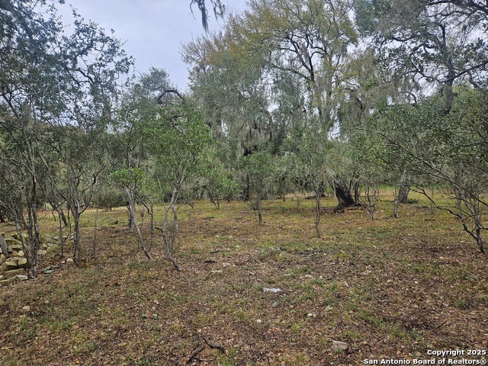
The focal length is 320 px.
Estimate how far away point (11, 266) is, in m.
5.505
